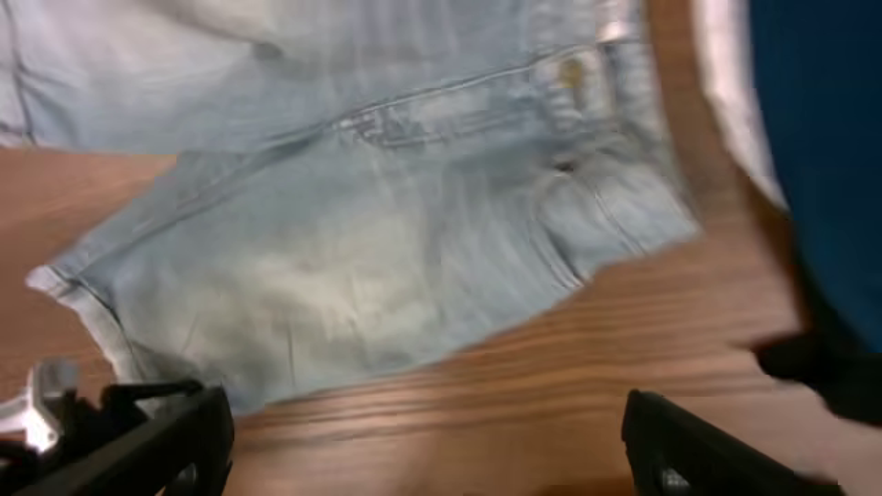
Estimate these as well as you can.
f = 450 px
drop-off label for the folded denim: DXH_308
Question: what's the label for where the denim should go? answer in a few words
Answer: DXH_308

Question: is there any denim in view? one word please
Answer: yes

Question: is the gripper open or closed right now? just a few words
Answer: it's open

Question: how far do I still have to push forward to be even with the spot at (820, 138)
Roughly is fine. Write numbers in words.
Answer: Two hundred ten millimetres.

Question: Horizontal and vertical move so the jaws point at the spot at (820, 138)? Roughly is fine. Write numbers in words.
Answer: Two hundred thirty-eight millimetres right and eighteen millimetres up.

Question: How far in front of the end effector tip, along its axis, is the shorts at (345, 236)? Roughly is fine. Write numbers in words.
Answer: Two hundred sixty-three millimetres.

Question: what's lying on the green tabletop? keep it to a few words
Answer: the surface is brown, with denim on it

